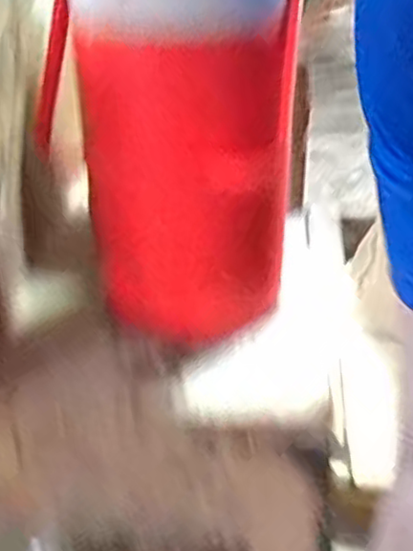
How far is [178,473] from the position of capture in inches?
13.90

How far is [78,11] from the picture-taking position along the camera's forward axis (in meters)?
0.339

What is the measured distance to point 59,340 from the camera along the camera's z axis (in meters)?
0.399

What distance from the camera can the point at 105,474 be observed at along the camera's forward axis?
353 mm

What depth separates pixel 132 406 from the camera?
0.353 metres

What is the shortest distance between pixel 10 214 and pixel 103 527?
17.9cm

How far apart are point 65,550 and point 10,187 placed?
0.654ft

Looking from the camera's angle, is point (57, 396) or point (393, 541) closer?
point (393, 541)

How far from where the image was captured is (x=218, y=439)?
34.8 cm

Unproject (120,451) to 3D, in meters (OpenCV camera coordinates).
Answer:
(-0.041, 0.084, 0.352)

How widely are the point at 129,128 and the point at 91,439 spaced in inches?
5.75

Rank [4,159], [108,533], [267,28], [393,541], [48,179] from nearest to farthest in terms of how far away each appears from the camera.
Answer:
[393,541] → [267,28] → [108,533] → [4,159] → [48,179]

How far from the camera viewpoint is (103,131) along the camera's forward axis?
1.120ft

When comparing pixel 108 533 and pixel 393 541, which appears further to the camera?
pixel 108 533

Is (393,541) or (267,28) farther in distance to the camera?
(267,28)

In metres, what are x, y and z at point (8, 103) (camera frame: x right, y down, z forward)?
(-0.112, -0.097, 0.434)

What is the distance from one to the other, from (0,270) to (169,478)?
14.5 centimetres

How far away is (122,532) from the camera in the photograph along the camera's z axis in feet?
1.198

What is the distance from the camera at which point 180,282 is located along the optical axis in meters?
0.369

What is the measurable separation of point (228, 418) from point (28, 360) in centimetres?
11.2

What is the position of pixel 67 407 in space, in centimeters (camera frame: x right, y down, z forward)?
(-6.6, 6.4, 35.6)

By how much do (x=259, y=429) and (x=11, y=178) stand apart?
0.205 meters

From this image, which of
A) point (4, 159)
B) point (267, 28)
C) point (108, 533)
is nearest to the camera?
point (267, 28)
